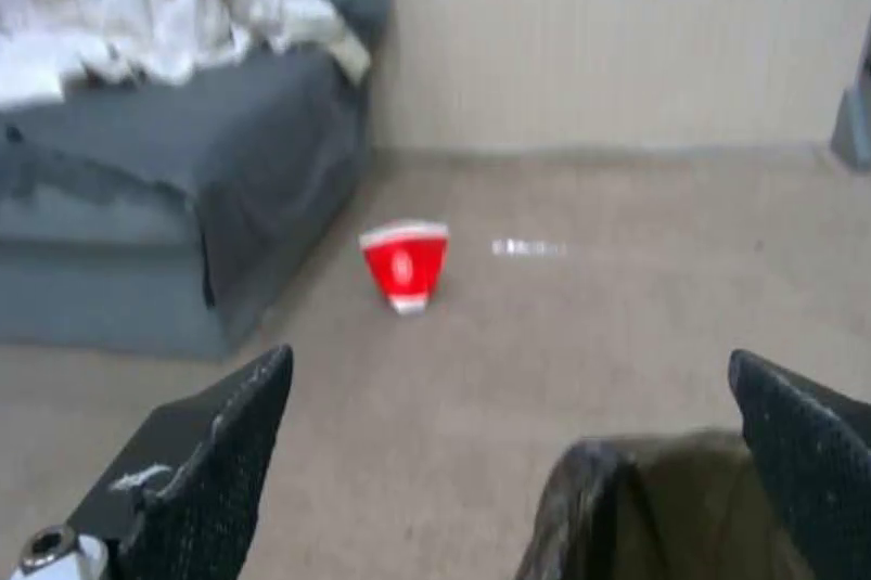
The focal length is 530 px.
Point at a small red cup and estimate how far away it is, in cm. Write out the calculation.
Position in the image: (406, 249)
Opposite edges: (370, 267), (442, 267)
Size in the image = 442 - 370 = 72 px
Actual size ~ 12.3 cm
Distance = focal length * actual size / size in the image = 530 * 12.3 / 72 = 90.5 cm
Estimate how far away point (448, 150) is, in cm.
139.6
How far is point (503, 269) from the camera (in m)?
1.010
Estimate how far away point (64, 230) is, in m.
0.771
